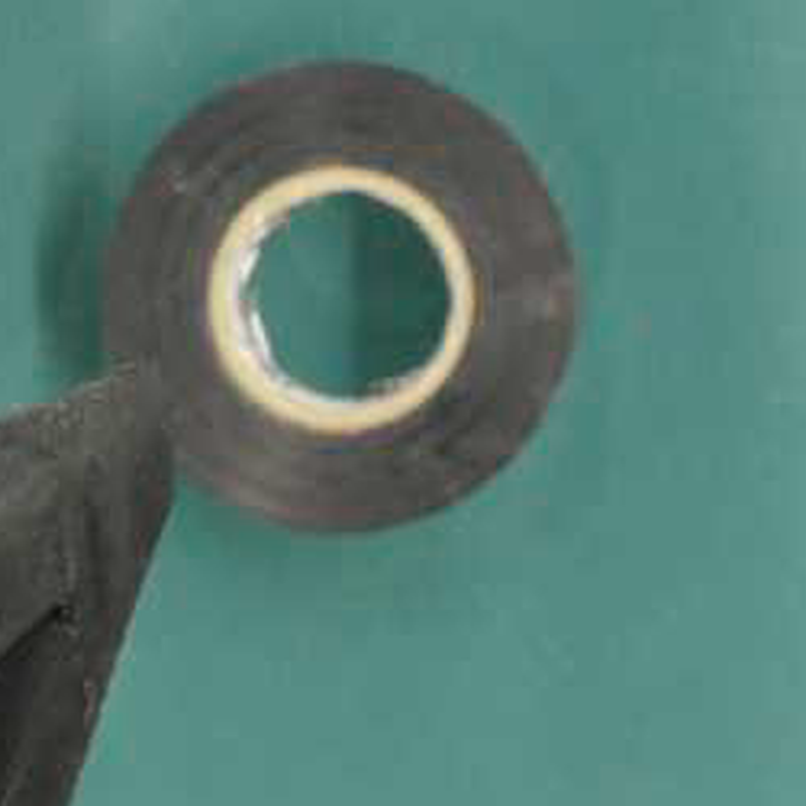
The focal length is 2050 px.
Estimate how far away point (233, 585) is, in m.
0.307
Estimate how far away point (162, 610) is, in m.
0.307
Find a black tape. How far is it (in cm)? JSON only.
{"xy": [272, 127], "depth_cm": 28.4}
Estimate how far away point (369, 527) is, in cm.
28.9
